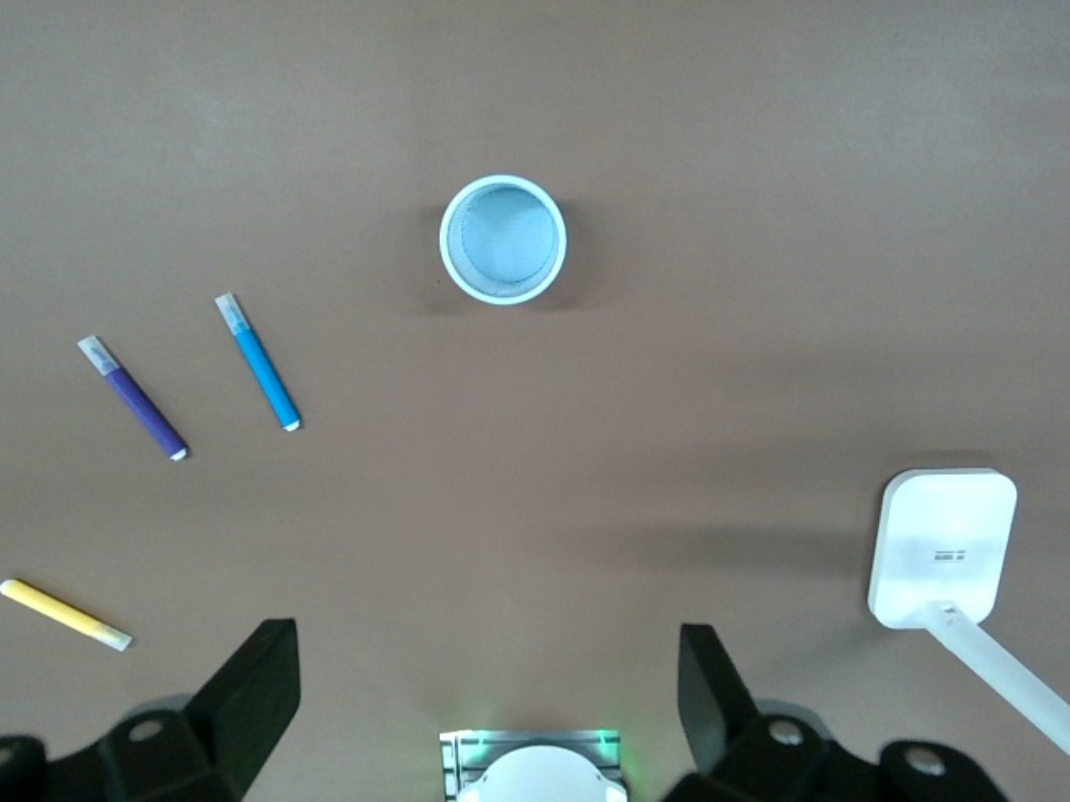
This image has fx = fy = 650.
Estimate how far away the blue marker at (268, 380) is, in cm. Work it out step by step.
Real size ≈ 13.5 cm
Opposite edges: (223, 294), (295, 430)
Size in pixels = √((295 − 223)² + (430 − 294)²) = 154 px
Distance = focal length × real size / size in pixels = 650 × 13.5 / 154 = 57.0 cm
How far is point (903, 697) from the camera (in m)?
0.687
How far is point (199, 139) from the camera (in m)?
0.531
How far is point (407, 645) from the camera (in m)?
0.671
